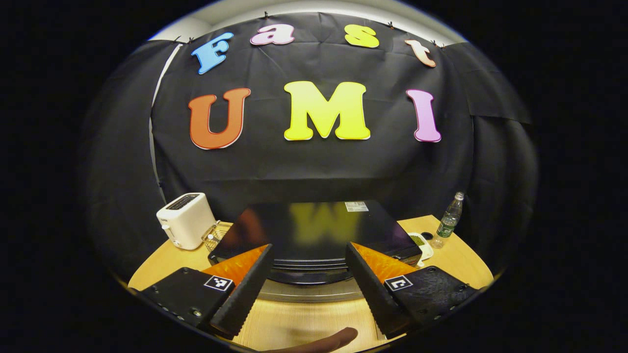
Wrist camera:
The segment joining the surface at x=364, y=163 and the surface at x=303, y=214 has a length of 37.5 cm.
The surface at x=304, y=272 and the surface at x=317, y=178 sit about 43.1 cm from each other.
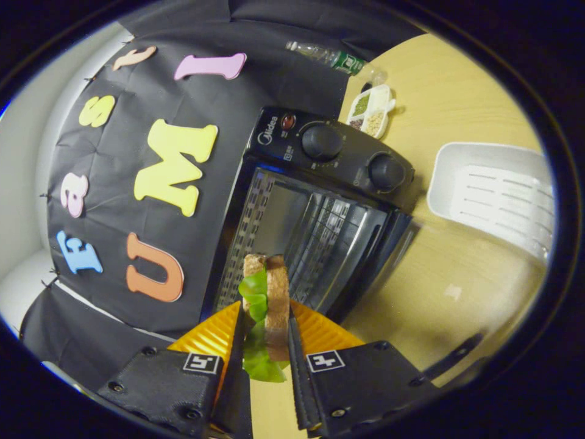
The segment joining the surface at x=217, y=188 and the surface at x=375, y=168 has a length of 56.0 cm.
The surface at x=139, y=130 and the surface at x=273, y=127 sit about 76.7 cm from each other.
